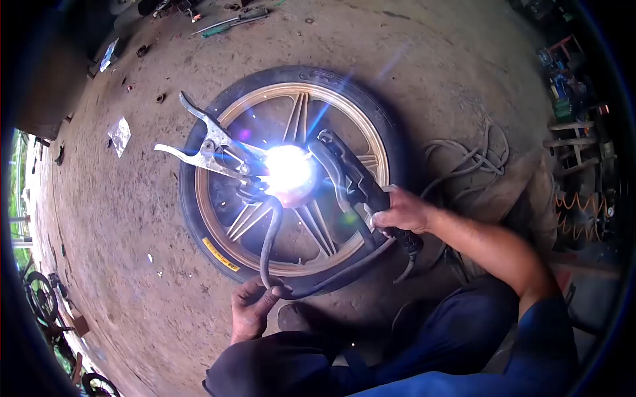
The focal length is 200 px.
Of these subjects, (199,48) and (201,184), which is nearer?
(201,184)

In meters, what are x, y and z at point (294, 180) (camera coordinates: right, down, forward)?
(-0.061, -0.030, 0.467)

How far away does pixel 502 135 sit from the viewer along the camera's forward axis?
1.911ft

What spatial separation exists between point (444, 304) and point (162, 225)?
759 millimetres

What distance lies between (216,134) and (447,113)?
68.8cm

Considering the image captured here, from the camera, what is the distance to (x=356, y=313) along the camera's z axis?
0.513 m

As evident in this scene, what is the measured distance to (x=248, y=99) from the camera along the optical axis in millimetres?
462

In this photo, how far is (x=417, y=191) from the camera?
0.528m

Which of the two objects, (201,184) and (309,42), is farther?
(309,42)

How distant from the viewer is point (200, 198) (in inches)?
17.52

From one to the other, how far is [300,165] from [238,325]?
0.366 metres

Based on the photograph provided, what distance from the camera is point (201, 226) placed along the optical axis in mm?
431

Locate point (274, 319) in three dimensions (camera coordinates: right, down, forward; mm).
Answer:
(-133, 362, 497)

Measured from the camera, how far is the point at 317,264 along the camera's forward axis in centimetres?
46.1

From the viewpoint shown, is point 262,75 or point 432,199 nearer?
point 262,75

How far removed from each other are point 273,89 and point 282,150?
16.9 cm

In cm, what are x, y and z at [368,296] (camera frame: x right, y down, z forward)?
(13.9, 29.8, 52.6)

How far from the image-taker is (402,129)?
532 mm

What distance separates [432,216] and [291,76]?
45.4 centimetres

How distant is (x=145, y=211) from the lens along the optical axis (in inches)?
19.22

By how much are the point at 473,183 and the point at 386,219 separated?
1.557ft
